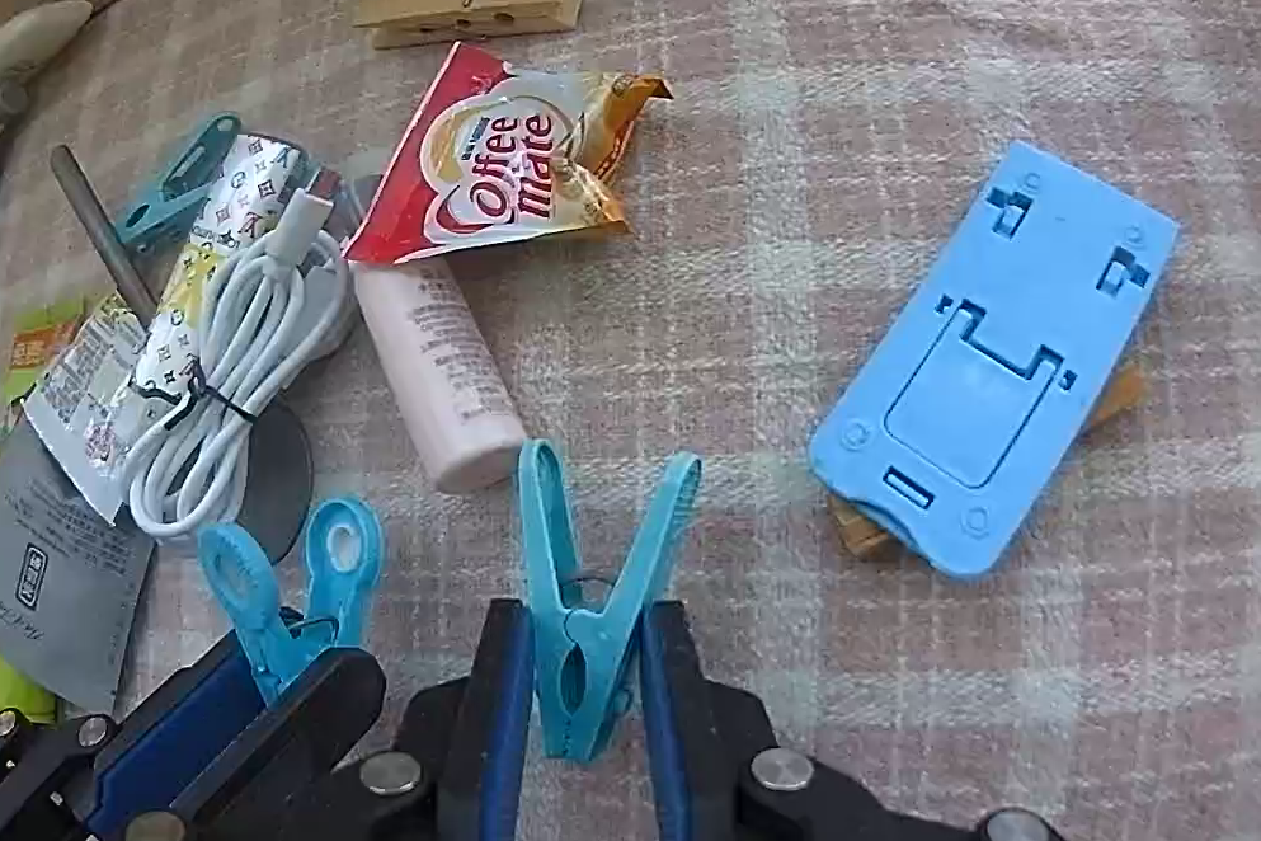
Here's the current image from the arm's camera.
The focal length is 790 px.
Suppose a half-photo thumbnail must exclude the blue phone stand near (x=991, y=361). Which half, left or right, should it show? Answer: left
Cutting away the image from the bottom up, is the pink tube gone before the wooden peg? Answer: yes
